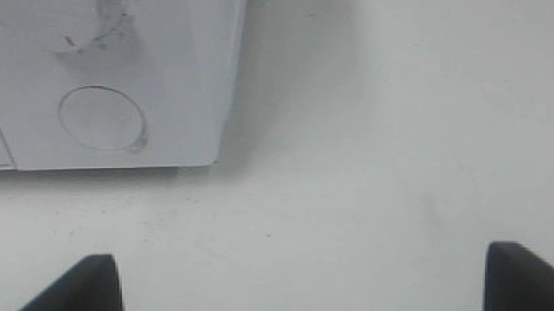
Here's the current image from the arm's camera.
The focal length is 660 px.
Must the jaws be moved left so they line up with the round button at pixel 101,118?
yes

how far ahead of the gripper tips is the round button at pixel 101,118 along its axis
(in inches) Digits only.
6.3

